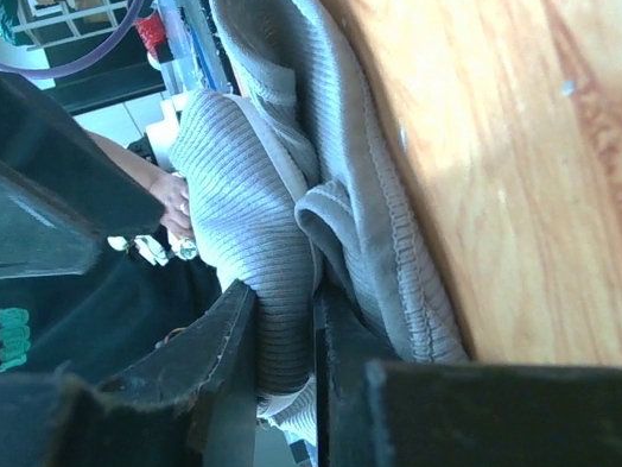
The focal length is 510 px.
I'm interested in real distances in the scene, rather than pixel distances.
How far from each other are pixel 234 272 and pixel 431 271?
0.060m

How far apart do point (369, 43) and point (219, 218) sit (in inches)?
2.61

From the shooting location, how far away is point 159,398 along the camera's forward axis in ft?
0.223

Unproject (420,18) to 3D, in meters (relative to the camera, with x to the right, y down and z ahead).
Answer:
(0.014, -0.028, 0.065)

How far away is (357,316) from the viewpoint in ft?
0.366

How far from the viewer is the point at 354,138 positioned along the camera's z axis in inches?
3.61

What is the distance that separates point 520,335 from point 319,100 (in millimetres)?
62

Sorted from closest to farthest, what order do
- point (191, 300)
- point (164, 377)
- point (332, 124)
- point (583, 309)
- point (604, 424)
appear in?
point (604, 424) → point (583, 309) → point (164, 377) → point (332, 124) → point (191, 300)

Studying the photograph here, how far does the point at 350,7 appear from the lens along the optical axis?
8.6cm

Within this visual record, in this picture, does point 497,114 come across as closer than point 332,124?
Yes

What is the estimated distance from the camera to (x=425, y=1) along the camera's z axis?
62 mm

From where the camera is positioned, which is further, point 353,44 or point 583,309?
point 353,44

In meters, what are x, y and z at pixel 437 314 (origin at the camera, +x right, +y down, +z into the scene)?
(0.022, 0.014, 0.087)

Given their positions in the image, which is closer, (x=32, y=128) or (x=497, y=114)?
(x=497, y=114)

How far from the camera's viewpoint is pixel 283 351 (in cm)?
12.9

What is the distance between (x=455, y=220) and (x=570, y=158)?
0.090ft

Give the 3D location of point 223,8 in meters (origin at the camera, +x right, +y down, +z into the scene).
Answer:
(-0.019, -0.049, 0.109)

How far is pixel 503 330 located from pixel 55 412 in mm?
57

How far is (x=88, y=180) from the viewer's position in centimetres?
18.8

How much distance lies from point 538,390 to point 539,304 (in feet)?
0.097

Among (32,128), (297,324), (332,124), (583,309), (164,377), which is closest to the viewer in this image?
(583,309)

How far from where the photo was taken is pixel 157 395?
0.070 metres

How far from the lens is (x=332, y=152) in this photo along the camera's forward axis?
0.349 feet
